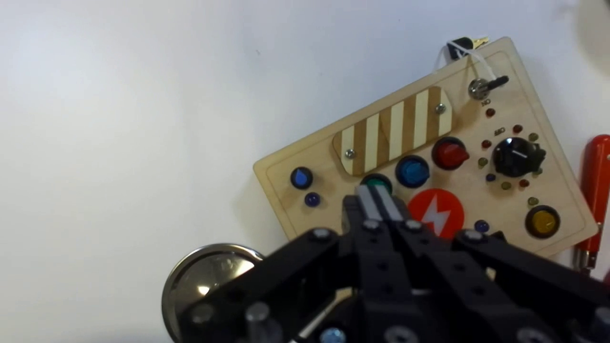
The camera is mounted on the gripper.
Depth check: which is nearer the camera, the striped strip @ (395, 131) or point (90, 44)?
Answer: striped strip @ (395, 131)
Which is closer to where the photo was taken from, point (187, 236) or point (395, 258)?
Answer: point (395, 258)
depth of the yellow push button @ (543, 222)
(in centimetres) Digits only.
Answer: 22.7
I want to know how far point (118, 100) is from the camera. (in centimetres) Digits only.
Answer: 27.3
